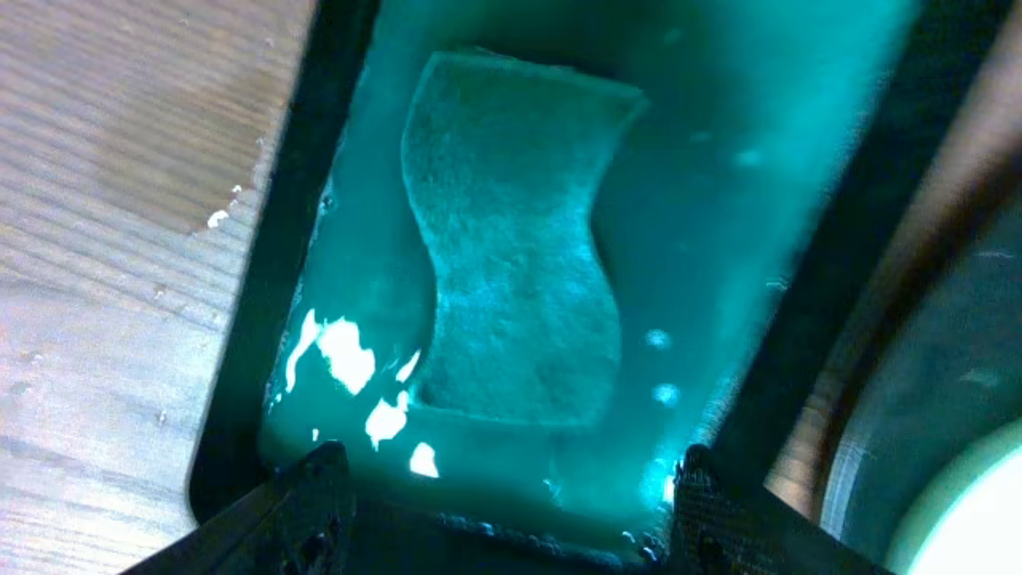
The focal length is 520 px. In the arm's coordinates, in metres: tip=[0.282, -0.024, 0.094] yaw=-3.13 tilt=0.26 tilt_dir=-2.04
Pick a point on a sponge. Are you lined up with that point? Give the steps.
Sponge: pixel (513, 273)
Going straight down, the gripper lands at: (483, 340)
Error right in the image ≈ 0.009 m
Error up in the image ≈ 0.022 m
Image right, in the arm's axes = (cos(yaw), sin(yaw)) = (cos(-3.13), sin(-3.13)) = (-1.000, -0.012)
Image up, in the arm's axes = (-sin(yaw), cos(yaw)) = (0.012, -1.000)
Move = error right × image right + error up × image up = 0.009 × (-1.000, -0.012) + 0.022 × (0.012, -1.000) = (-0.009, -0.022) m
Goal = tip + move = (0.282, -0.024) + (-0.009, -0.022) = (0.273, -0.046) m
Length of the move = √((-0.009)² + (-0.022)²) = 0.024 m
Lined up (within 0.02 m)? 0.024 ≥ 0.02, so no
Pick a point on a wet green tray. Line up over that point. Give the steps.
Wet green tray: pixel (285, 254)
Going straight down, the gripper lands at: (483, 340)
Error right in the image ≈ -0.068 m
Error up in the image ≈ 0.024 m
Image right, in the arm's axes = (cos(yaw), sin(yaw)) = (cos(-3.13), sin(-3.13)) = (-1.000, -0.012)
Image up, in the arm's axes = (-sin(yaw), cos(yaw)) = (0.012, -1.000)
Move = error right × image right + error up × image up = -0.068 × (-1.000, -0.012) + 0.024 × (0.012, -1.000) = (0.068, -0.023) m
Goal = tip + move = (0.282, -0.024) + (0.068, -0.023) = (0.350, -0.047) m
Length of the move = √(0.068² + (-0.023)²) = 0.072 m
Already lined up (within 0.02 m)? 0.072 ≥ 0.02, so no
